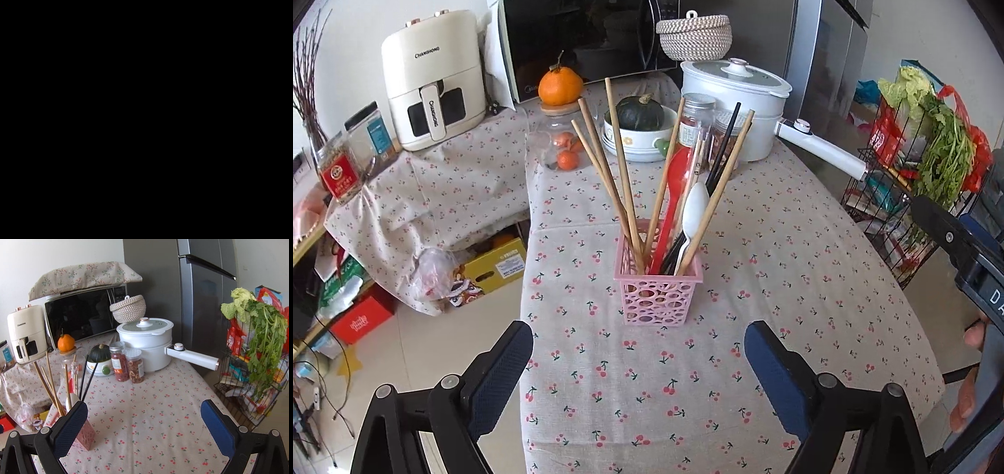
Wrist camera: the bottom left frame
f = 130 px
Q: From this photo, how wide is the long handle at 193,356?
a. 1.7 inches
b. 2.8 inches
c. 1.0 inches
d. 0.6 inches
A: a. 1.7 inches
